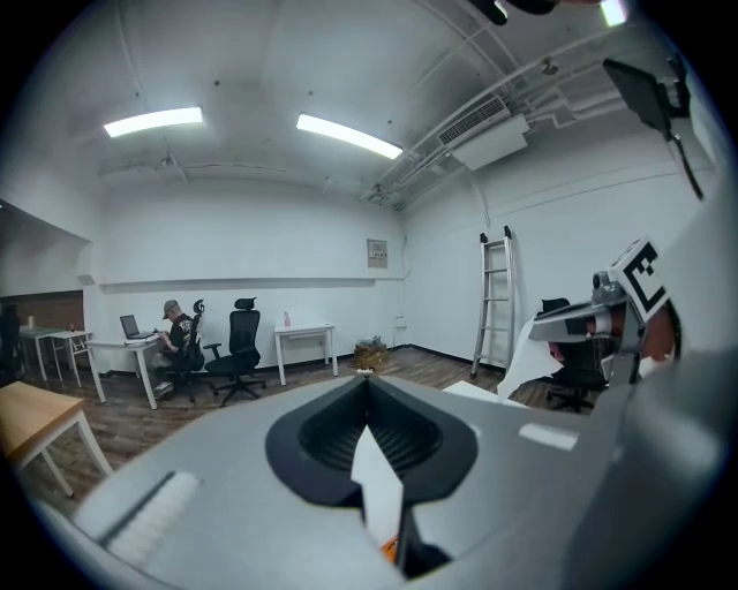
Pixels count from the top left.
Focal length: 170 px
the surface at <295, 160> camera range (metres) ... 1.93
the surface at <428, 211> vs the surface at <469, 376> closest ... surface at <469, 376>
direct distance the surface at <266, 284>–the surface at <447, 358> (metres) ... 2.82
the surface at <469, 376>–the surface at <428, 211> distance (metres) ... 2.49
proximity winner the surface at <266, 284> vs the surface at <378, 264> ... surface at <266, 284>
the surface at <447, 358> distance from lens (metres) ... 2.40
